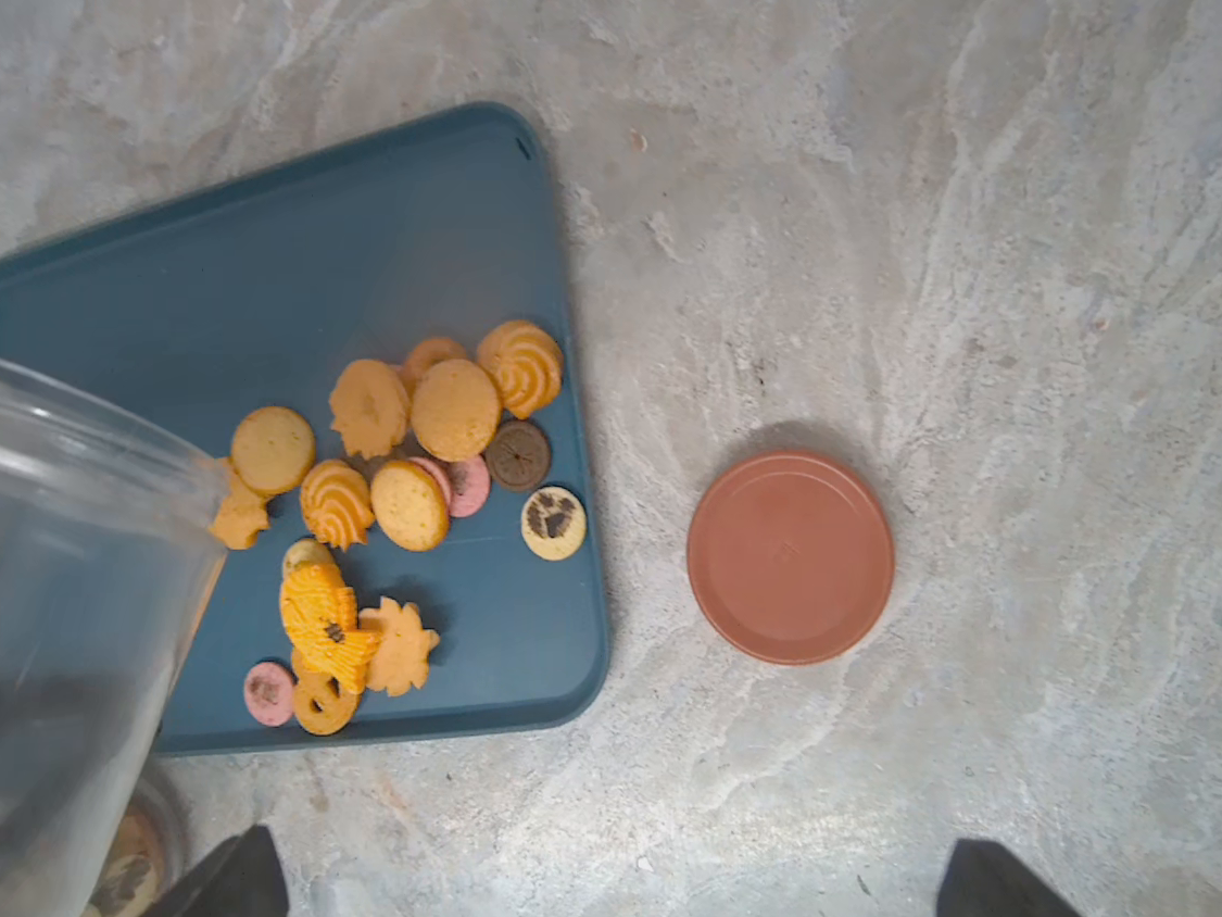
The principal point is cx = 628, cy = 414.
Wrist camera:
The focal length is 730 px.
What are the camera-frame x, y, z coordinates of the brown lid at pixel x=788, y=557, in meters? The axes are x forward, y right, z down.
(0.295, 0.073, 0.039)
